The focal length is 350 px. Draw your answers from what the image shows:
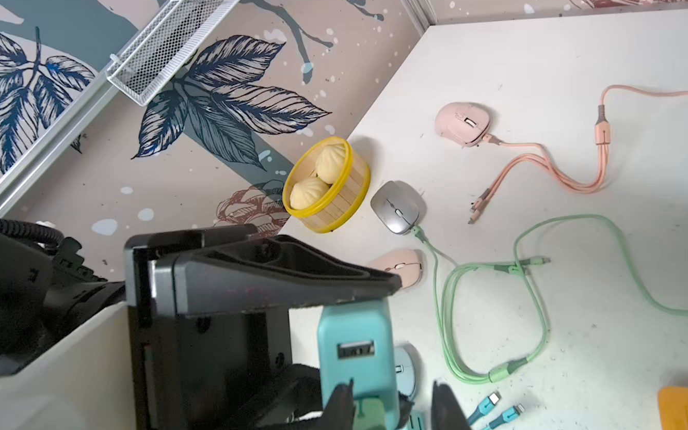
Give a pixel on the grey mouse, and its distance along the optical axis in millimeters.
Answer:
(395,207), 534 millimeters

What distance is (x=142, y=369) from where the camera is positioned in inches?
5.62

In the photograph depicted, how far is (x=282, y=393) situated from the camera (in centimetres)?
16.8

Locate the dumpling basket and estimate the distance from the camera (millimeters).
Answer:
(347,198), 608 millimeters

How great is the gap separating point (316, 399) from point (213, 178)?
0.619 m

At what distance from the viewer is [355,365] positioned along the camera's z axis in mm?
119

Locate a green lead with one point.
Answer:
(435, 251)

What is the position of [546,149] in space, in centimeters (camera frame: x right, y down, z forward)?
(27.0, -8.1, 42.7)

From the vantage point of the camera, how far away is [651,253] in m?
0.299

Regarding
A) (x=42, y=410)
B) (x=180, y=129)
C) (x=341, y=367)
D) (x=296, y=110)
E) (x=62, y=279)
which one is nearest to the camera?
(x=42, y=410)

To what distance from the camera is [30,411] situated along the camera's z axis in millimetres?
92

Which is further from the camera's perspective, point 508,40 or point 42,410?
point 508,40

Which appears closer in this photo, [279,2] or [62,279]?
[62,279]

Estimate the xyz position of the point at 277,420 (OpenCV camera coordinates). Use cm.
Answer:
(-2.7, 8.2, 15.7)

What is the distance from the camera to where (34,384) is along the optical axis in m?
0.098

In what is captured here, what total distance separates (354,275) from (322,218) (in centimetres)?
48.1

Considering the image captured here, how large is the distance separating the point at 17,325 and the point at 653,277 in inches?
17.38

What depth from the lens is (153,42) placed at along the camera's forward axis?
573 mm

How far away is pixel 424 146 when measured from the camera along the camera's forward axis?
1.937 ft

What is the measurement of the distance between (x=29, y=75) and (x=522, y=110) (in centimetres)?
71.9
